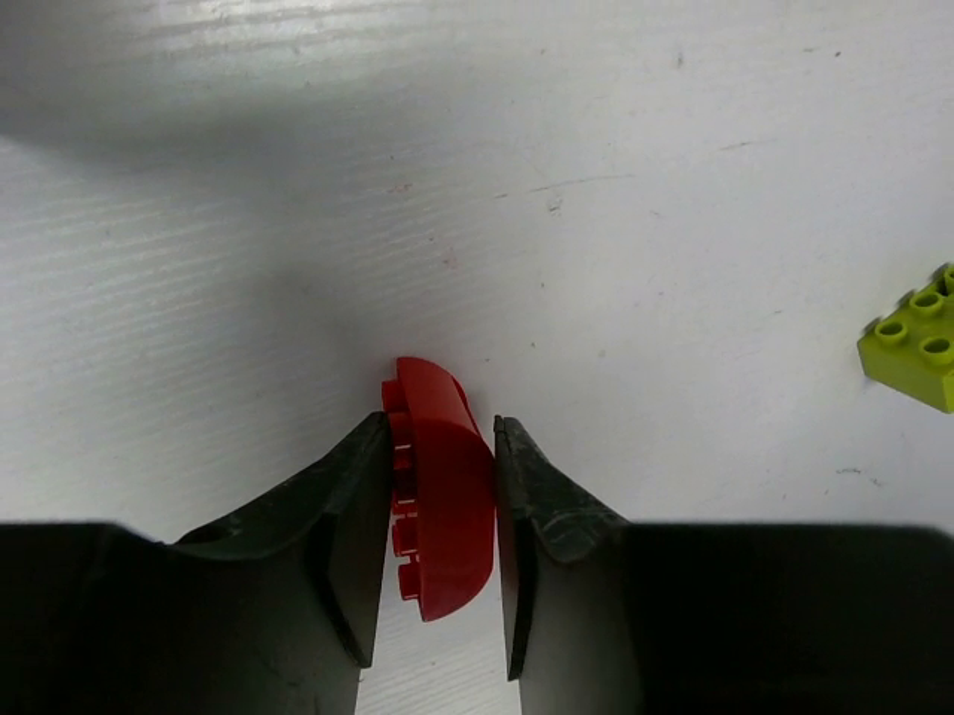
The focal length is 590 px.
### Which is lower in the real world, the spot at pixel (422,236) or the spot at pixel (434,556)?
spot at pixel (422,236)

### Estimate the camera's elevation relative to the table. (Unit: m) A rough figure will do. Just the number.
0.14

